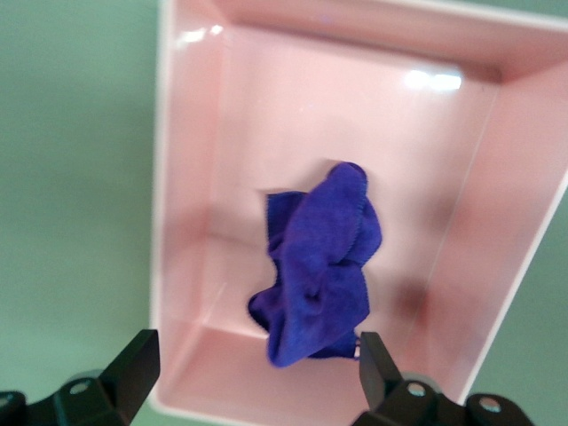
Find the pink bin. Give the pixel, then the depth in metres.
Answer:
[497, 178], 0.254 metres

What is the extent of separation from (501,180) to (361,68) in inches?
5.32

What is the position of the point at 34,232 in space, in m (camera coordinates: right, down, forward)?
(-0.260, 0.019, 0.350)

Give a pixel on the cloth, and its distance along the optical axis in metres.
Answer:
(322, 262), 0.282 metres

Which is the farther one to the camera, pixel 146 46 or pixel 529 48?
pixel 146 46

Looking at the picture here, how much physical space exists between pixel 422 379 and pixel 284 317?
0.141 meters

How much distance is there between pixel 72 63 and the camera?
289 millimetres

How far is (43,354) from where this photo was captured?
0.408 m

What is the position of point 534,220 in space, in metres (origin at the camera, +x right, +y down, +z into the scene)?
(0.152, 0.004, 0.208)

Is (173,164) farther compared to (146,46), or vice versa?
(146,46)

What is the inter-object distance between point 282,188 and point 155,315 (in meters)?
0.147

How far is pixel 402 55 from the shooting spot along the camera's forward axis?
0.861ft

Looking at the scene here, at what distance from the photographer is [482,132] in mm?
281

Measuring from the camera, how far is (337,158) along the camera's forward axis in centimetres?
29.8

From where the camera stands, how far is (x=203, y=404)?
0.947ft

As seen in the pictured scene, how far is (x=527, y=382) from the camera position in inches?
14.38

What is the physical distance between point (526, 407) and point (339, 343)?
235 millimetres

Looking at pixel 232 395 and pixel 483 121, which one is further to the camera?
pixel 232 395

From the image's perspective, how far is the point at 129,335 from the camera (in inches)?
15.22
